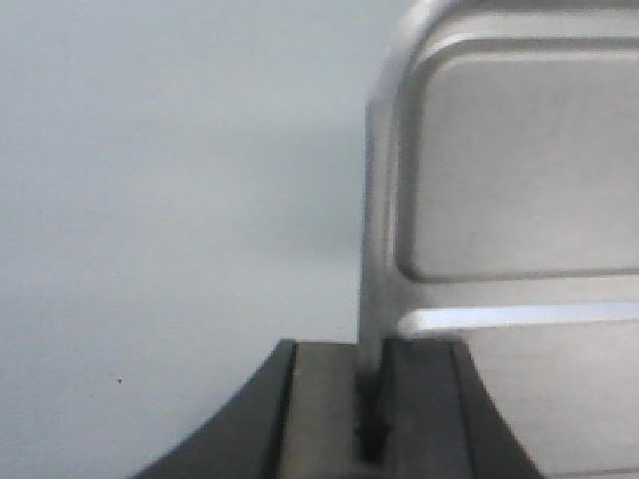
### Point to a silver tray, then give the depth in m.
<611, 211>, 0.132m

